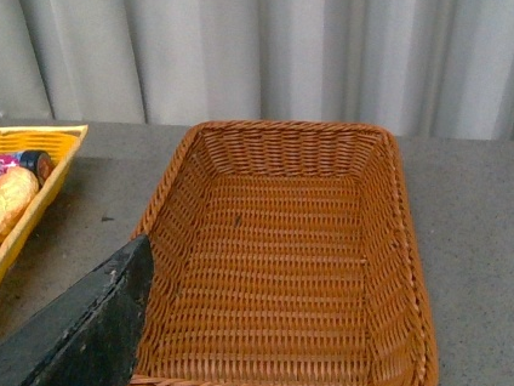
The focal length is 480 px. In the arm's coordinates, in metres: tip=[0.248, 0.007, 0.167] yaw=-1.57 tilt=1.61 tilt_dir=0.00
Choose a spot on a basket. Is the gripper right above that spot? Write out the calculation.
Basket: pixel (279, 266)
Where the gripper would land: below the picture
Gap right in the picture ≈ -0.035 m
Gap up in the picture ≈ 0.271 m
Picture right, in the arm's axes = (cos(yaw), sin(yaw)) = (cos(-1.57), sin(-1.57)) = (0.001, -1.000)
Picture up, in the arm's axes = (-sin(yaw), cos(yaw)) = (1.000, 0.001)
Move = gap right × picture right + gap up × picture up = -0.035 × (0.001, -1.000) + 0.271 × (1.000, 0.001) = (0.271, 0.035) m
New position = tip + move = (0.248, 0.007) + (0.271, 0.035) = (0.519, 0.042) m
Length of the move = √(0.271² + 0.035²) = 0.273 m
Lined up (within 0.02 m)? 0.273 ≥ 0.02, so no
